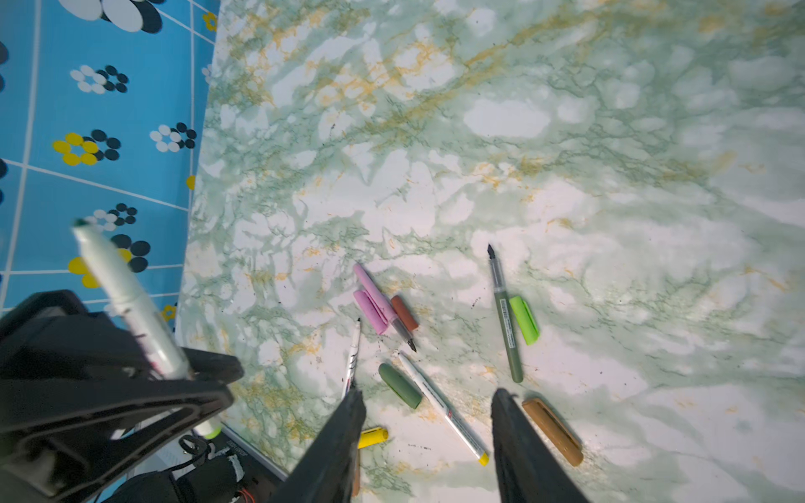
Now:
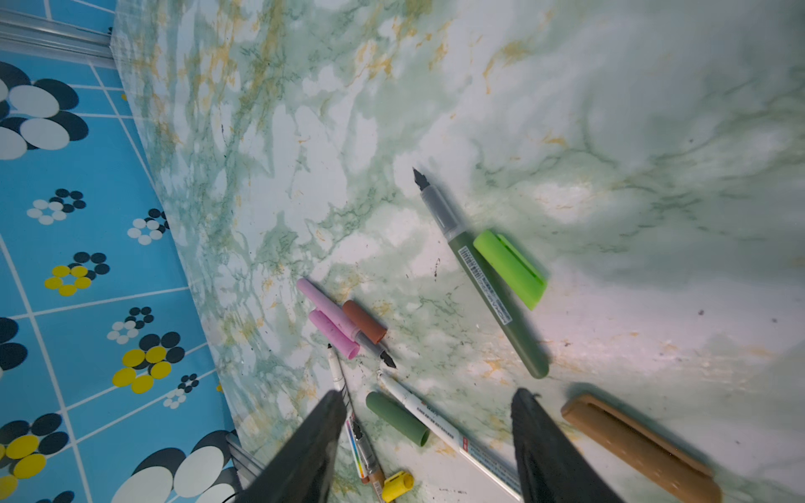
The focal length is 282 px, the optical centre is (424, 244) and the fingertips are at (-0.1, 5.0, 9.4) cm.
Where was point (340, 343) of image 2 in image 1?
[376, 321]
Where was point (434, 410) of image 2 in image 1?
[432, 387]
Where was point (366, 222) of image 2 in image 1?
[436, 253]
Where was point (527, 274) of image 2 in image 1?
[531, 327]
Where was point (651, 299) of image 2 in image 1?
[583, 360]
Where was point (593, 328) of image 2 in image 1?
[552, 365]
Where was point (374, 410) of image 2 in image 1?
[383, 377]
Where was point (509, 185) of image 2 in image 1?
[538, 279]
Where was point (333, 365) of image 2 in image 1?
[356, 335]
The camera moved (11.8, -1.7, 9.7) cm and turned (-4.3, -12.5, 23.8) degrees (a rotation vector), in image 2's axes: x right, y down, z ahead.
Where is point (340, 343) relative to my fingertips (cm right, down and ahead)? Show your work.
Same point in image 1: (376, 321)
Lens distortion: small
Corrected for the turn = (376, 321) rotated by (4.3, 12.5, -23.8) degrees = (467, 299)
Disparity in x = 467 - 340 = 127 px
Pixels from centre = 467 - 424 = 43 px
Depth = (focal length * move right - pixels from centre * move ahead) / disparity = (282 * 11.8 - 43 * 9.7) / 127 = (3327.6 - 417.1) / 127 = 2910.5 / 127 = 22.9 cm
Right of the camera ≈ -6.9 cm
Down from the camera ≈ 7.6 cm
Offset = (right, down, depth) - fingertips = (-6.9, 7.6, 22.9) - (-0.1, 5.0, 9.4) = (-6.8, 2.6, 13.5) cm
Between the fingers? no
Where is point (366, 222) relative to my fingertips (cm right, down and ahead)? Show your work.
Same point in image 1: (436, 253)
Lens distortion: small
Corrected for the turn = (436, 253) rotated by (4.3, 12.5, -23.8) degrees = (496, 214)
Disparity in x = 496 - 366 = 130 px
Pixels from centre = 496 - 424 = 72 px
Depth = (focal length * move right - pixels from centre * move ahead) / disparity = (282 * 11.8 - 72 * 9.7) / 130 = (3327.6 - 698.4) / 130 = 2629.2 / 130 = 20.2 cm
Right of the camera = (x - centre x) * depth / focal length = (366 - 424) * 20.2 / 282 = -4.2 cm
Down from the camera = (y - centre y) * depth / focal length = (222 - 244) * 20.2 / 282 = -1.6 cm
Offset = (right, down, depth) - fingertips = (-4.2, -1.6, 20.2) - (-0.1, 5.0, 9.4) = (-4.1, -6.6, 10.8) cm
Between the fingers? no
